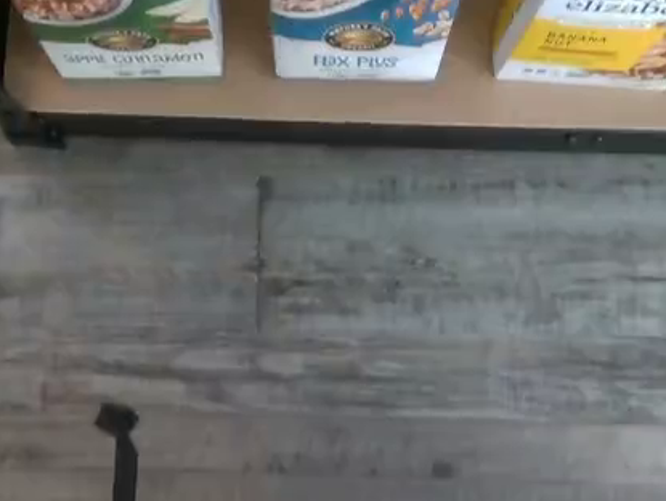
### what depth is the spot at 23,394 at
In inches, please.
~31.3 inches

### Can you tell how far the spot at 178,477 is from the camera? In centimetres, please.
~78.6 centimetres

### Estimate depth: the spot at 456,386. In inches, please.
~31.5 inches

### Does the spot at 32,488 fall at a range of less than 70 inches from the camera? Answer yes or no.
yes

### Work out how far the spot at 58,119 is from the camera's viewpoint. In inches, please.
~30.4 inches

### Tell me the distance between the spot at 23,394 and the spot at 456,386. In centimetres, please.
~36.0 centimetres

